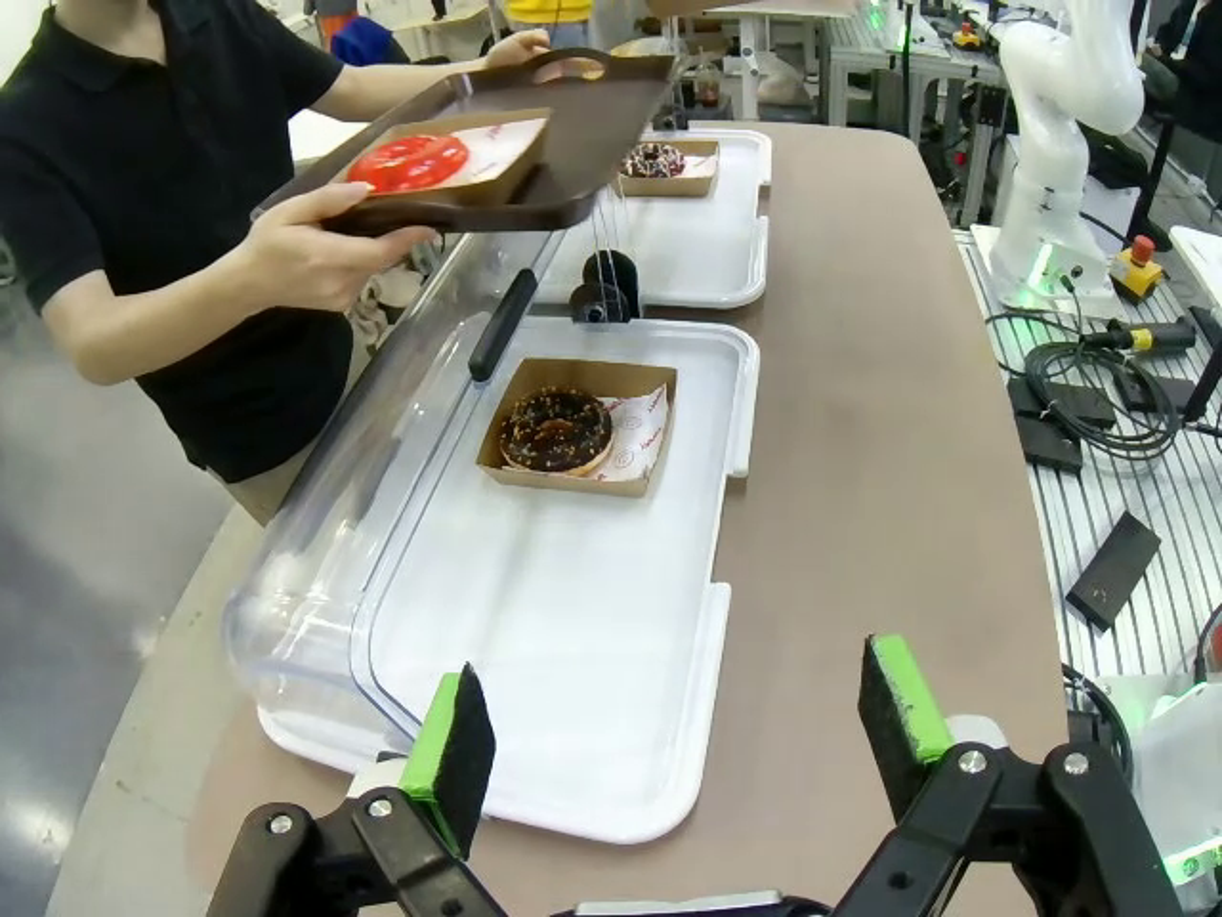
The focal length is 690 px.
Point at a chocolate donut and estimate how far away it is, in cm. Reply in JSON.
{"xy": [558, 430], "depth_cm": 56.0}
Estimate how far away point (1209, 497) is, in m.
0.631
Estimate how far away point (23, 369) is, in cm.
250.1
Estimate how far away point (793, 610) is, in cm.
46.5
